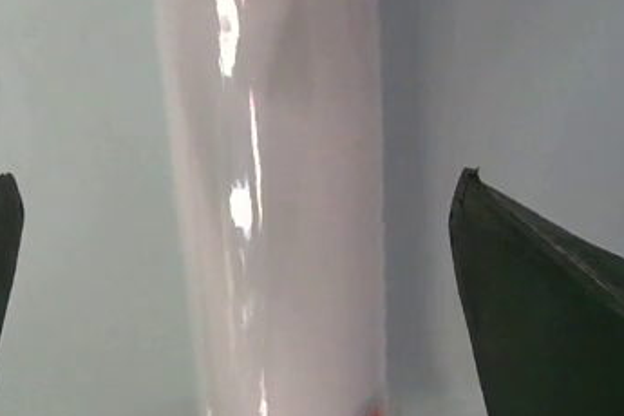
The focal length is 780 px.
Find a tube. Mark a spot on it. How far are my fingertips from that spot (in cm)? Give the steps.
Where the fingertips would meet: pixel (233, 195), depth ≈ 14.9 cm
Tube: pixel (263, 35), depth ≈ 20.0 cm
Ahead = object depth − fingertip depth = 20.0 − 14.9 = 5.1 cm
Right of the fingertips ≈ 0.7 cm
Down from the fingertips ≈ -3.5 cm
Straight-line distance = √(ahead² + right² + down²) = √(5.1² + 0.7² + (-3.5)²) = 6.2 cm
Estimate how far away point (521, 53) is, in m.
0.27
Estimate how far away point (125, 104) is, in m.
0.27
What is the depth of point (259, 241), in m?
0.22
